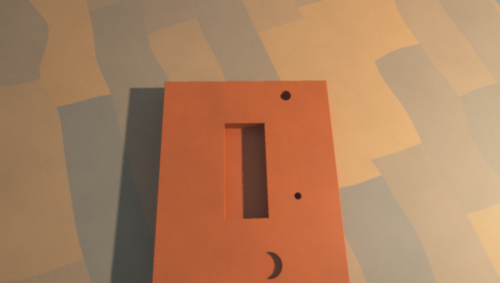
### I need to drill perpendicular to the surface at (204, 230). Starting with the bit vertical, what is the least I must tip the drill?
about 0°

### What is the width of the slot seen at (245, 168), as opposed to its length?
about 0.04 m

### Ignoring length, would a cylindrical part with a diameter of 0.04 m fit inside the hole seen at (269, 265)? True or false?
false

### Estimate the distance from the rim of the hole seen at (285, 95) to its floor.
about 0.01 m

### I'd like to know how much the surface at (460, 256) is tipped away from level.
about 0°

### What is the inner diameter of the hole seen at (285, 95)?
about 0.01 m

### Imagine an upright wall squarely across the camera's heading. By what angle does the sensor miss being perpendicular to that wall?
about 18°

